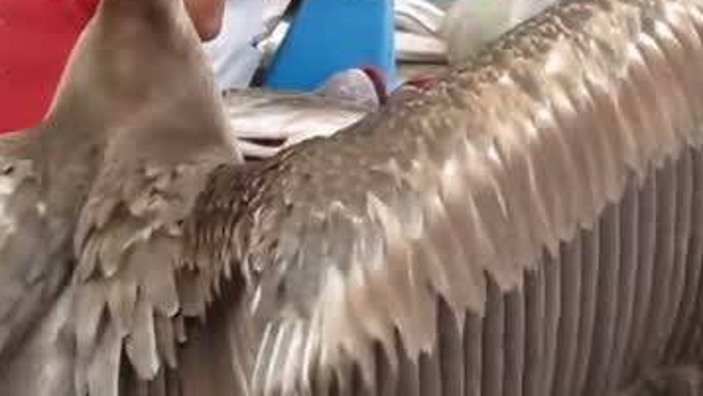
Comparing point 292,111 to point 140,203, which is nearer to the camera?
point 140,203

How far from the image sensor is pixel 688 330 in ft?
9.24

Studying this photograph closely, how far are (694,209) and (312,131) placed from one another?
155cm

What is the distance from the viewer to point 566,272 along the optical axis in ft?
8.69

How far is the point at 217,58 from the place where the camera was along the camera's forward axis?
5.23m

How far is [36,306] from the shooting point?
285 cm

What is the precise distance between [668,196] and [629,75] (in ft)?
0.63

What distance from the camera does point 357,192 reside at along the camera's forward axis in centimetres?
258

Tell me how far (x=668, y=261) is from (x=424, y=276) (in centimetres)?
43

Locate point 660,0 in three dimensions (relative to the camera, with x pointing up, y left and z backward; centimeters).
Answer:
(29, -45, -274)

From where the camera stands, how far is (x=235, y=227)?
8.80 ft

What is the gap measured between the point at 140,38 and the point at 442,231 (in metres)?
0.91

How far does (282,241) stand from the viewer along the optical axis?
8.52 feet

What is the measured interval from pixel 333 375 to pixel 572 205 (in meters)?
0.41

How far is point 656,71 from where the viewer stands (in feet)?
8.87

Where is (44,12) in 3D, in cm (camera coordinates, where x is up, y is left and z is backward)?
(36, 59, -371)

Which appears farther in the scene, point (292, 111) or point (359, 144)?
point (292, 111)

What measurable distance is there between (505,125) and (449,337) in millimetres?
300

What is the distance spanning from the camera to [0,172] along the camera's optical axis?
2.99 meters

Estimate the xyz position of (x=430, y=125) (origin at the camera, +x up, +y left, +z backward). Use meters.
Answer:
(0.10, -0.11, -2.60)
